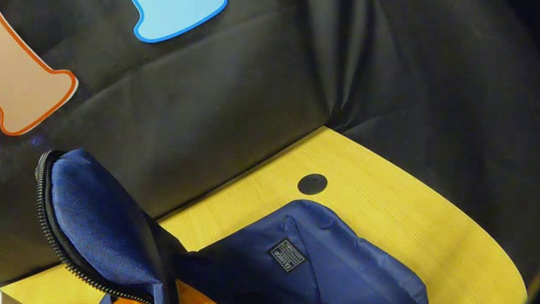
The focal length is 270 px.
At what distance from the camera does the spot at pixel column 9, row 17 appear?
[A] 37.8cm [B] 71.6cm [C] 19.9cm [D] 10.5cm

[C] 19.9cm

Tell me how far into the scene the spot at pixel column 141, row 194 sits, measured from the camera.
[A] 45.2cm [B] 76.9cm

[A] 45.2cm

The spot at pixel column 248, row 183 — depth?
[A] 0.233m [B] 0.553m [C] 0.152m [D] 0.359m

[B] 0.553m

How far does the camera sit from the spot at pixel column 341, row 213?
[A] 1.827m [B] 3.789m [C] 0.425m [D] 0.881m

[C] 0.425m

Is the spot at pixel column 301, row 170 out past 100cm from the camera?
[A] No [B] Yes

[A] No

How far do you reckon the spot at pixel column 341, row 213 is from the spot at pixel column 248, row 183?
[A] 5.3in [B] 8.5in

[B] 8.5in

